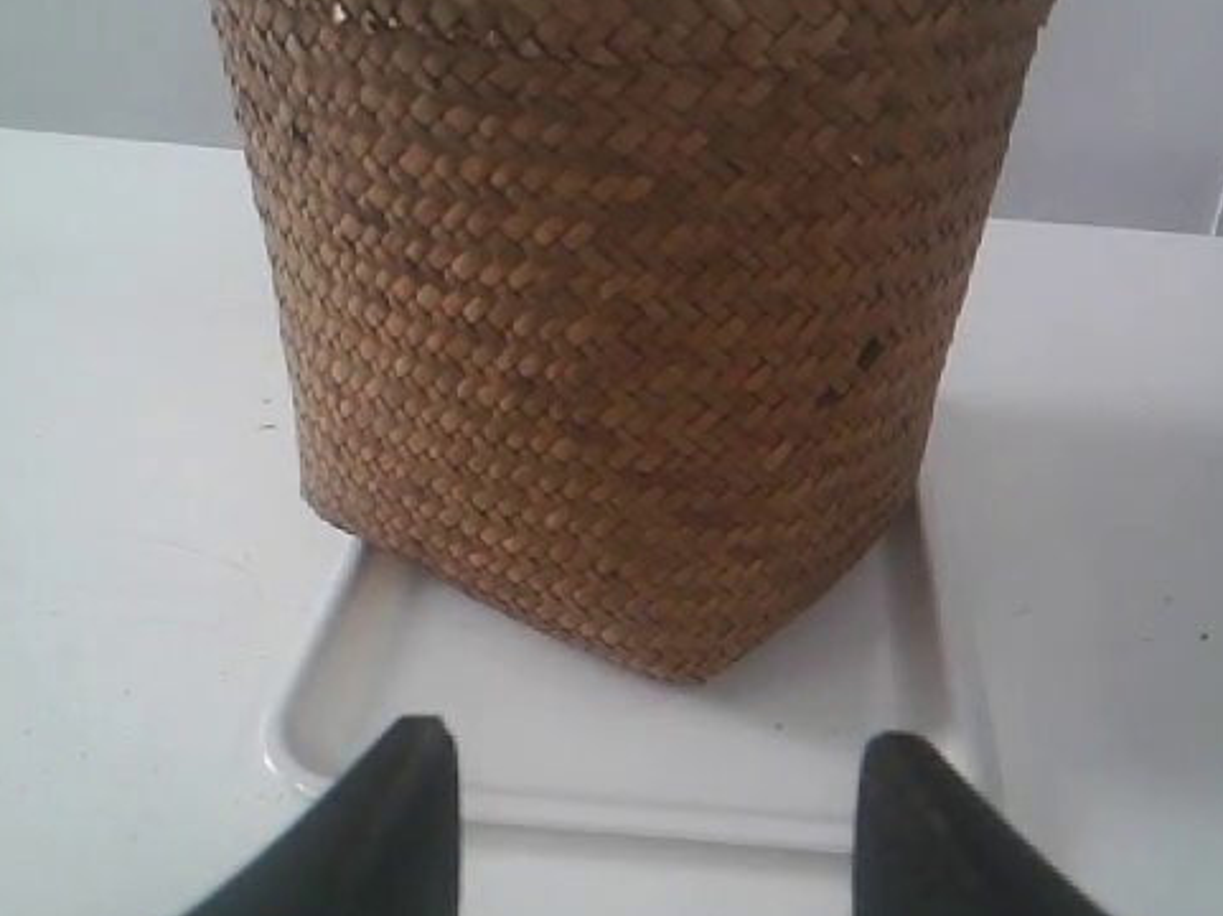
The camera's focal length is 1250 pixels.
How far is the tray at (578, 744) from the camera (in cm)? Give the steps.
Physical size: about 18.8 cm
Edge pixels: (271, 723), (951, 674)
Size in pixels = sqrt((951 - 271)^2 + (723 - 674)^2) = 682 px
Depth = focal length * physical size / size in pixels = 1250 * 18.8 / 682 = 34.5 cm
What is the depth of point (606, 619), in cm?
32.4
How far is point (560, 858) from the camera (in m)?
0.303
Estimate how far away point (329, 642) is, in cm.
36.2
